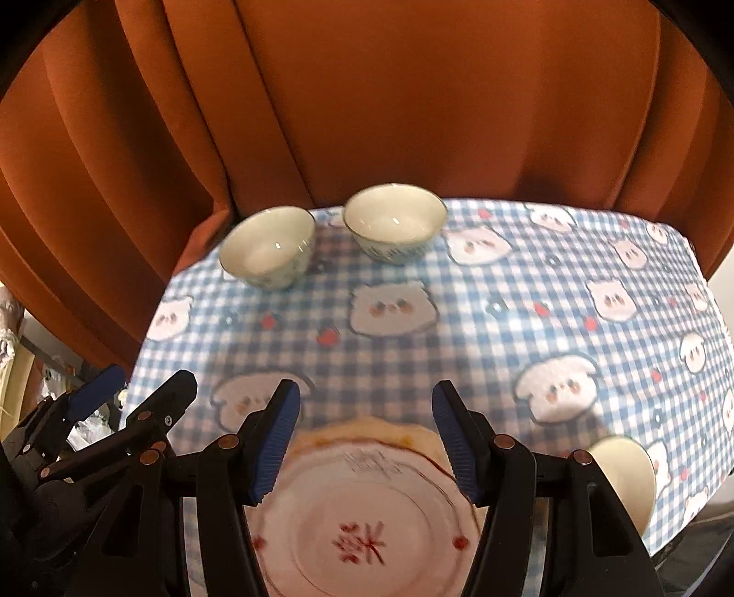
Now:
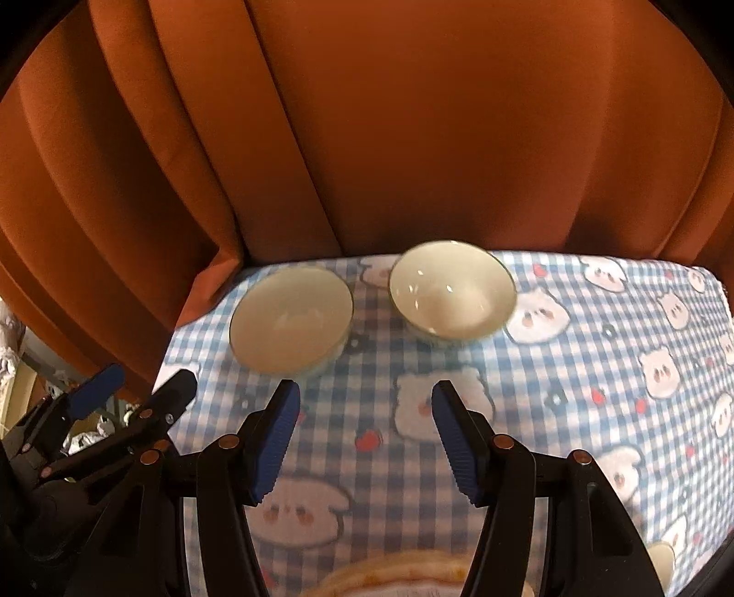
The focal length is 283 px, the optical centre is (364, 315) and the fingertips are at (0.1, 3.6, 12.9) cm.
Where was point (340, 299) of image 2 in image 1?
[305, 226]
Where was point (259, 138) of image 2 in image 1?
[247, 113]
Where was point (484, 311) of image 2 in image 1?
[423, 230]
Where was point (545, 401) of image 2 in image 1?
[485, 308]
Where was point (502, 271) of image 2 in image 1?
[438, 203]
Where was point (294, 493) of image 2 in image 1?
[263, 385]
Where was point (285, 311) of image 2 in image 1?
[261, 240]
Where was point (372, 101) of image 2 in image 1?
[332, 82]
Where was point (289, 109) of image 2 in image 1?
[270, 91]
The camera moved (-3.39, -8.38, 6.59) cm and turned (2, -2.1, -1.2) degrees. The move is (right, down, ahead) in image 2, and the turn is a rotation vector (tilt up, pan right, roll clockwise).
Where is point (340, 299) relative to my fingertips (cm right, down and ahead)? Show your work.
In image 1: (305, 226)
Lens distortion: too large to triangulate
Estimated depth ≈ 27.1 cm
Right of the camera = (x - centre x) · depth / focal length = (340 - 364) · 27.1 / 283 = -2.3 cm
Down from the camera = (y - centre y) · depth / focal length = (299 - 315) · 27.1 / 283 = -1.5 cm
Offset = (right, down, depth) - fingertips = (-2.3, -1.5, 27.1) - (0.1, 3.6, 12.9) = (-2.4, -5.1, 14.2) cm
Is that point where the fingertips would close? no
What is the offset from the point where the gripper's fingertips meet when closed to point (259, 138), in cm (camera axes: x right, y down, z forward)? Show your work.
In image 1: (247, 113)
Lens distortion: too large to triangulate
Estimated depth ≈ 22.2 cm
Right of the camera ≈ -10.3 cm
Down from the camera ≈ -17.1 cm
Offset = (right, down, depth) - fingertips = (-10.3, -17.1, 22.2) - (0.1, 3.6, 12.9) = (-10.4, -20.7, 9.3) cm
Is that point where the fingertips would close? no
